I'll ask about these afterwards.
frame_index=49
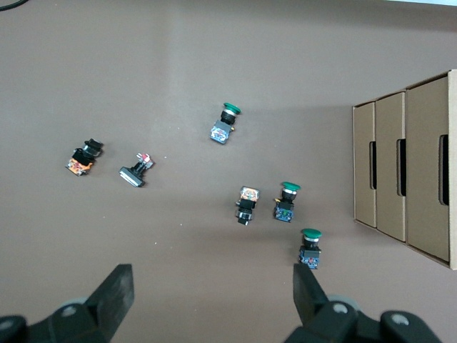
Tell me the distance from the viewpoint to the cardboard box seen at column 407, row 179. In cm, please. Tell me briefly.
Roughly 41.3 cm from the viewpoint.

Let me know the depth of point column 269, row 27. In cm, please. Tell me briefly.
Estimated at 56.5 cm.

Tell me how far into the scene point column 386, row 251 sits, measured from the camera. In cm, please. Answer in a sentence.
I'd say 60.0 cm.

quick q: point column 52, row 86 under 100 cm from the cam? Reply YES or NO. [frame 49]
YES

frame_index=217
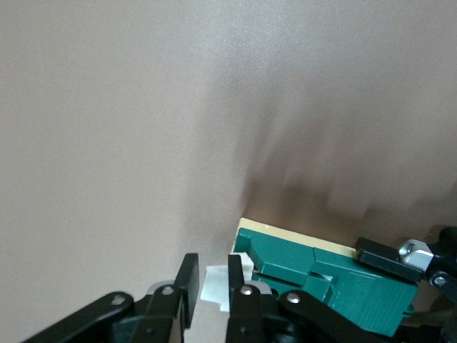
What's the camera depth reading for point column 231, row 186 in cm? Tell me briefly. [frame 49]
58.2 cm.

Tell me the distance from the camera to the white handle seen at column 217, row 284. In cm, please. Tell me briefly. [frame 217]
Somewhere near 15.9 cm.

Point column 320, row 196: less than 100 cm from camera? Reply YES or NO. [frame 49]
YES

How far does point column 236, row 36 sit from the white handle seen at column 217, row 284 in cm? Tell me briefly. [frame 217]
Approximately 15.1 cm.

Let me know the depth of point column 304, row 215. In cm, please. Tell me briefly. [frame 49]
Somewhere near 59.0 cm.

